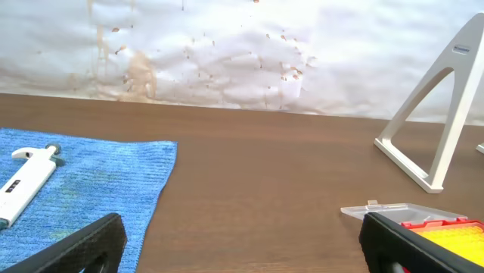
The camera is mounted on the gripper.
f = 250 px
(1) What planar move lines the claw up with the tip box at x=446, y=232, no forward motion?
Solution: 8.9 inches right, 5.6 inches down
(2) How far into the scene is the tip box at x=446, y=232, counting from the camera?
Solution: 10.7 inches
(3) How much left-right adjustment before the fingers are lined up with the cloth at x=106, y=189?
Solution: 7.5 inches left
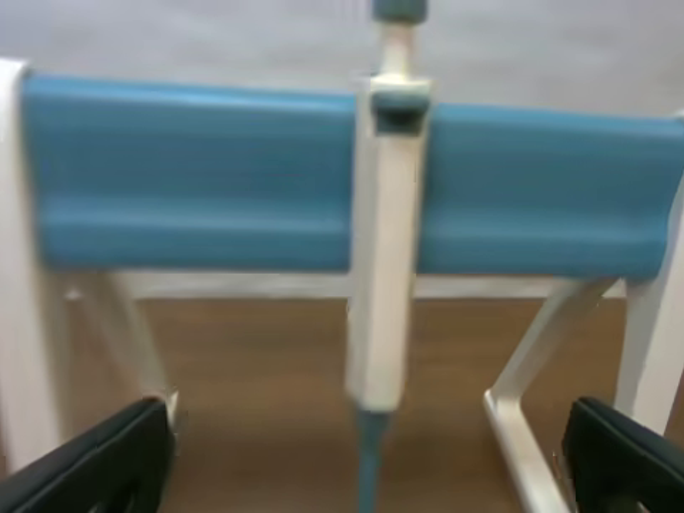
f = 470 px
(4) How far into the scene is the white pipette, counting from the camera?
Solution: 7.1 inches
(5) How much left-right adjustment before the fingers are lined up with the white pipette?
Solution: 0.2 inches right
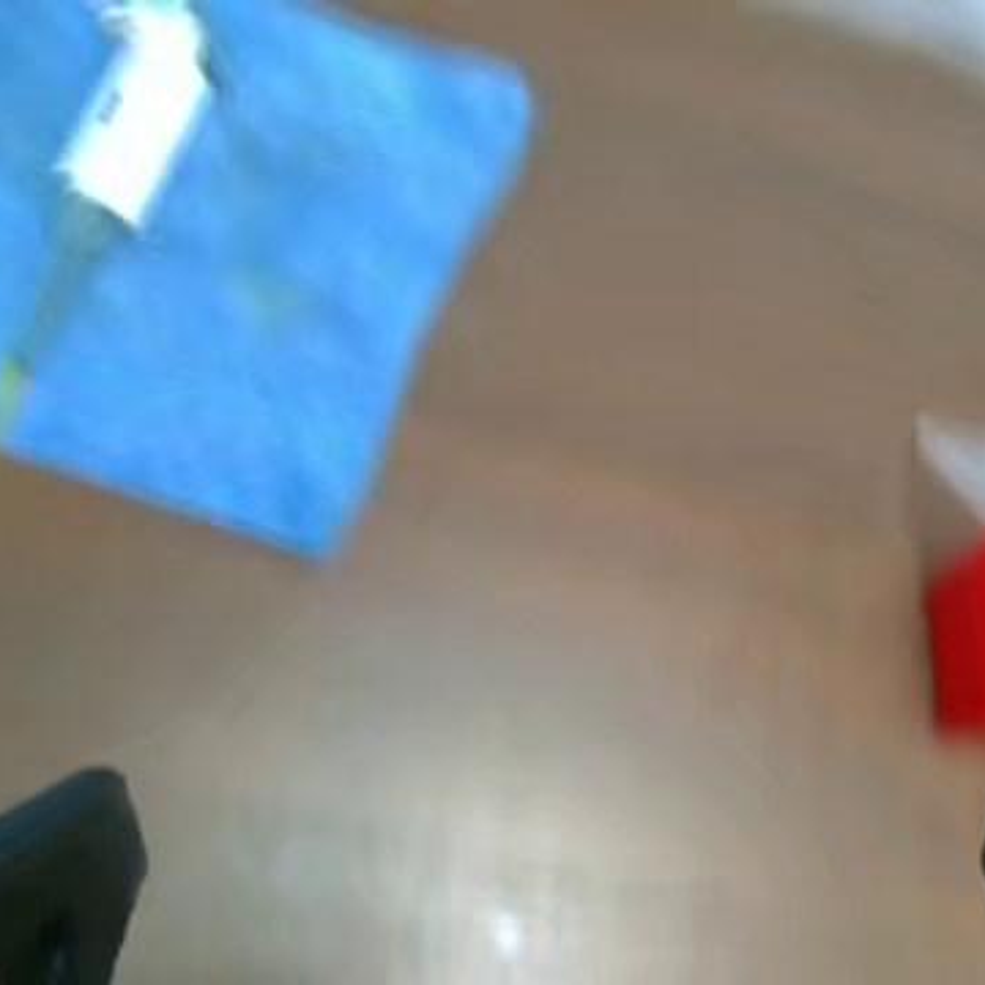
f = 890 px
(6) How far into the scene is the blue woven cloth at x=264, y=302, counting from the camera?
Solution: 16.1 inches
(7) How much left-right adjustment before the fingers are lined up with the blue woven cloth at x=264, y=302?
Solution: 5.9 inches left
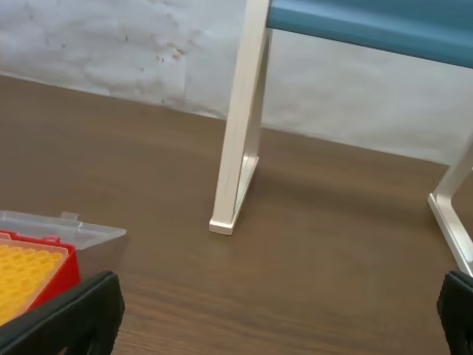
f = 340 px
(8) How far into the scene is the tip box at x=4, y=267, counting from the camera?
Solution: 8.6 inches
(9) How much left-right adjustment before the fingers are lined up with the tip box at x=4, y=267?
Solution: 7.1 inches left
